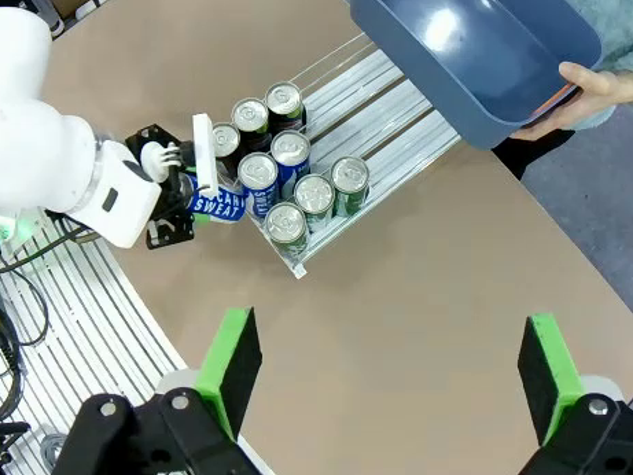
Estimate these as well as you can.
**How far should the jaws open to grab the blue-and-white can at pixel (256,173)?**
4.4 cm or so.

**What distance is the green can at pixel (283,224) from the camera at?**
It's roughly 60.7 cm from the lens.

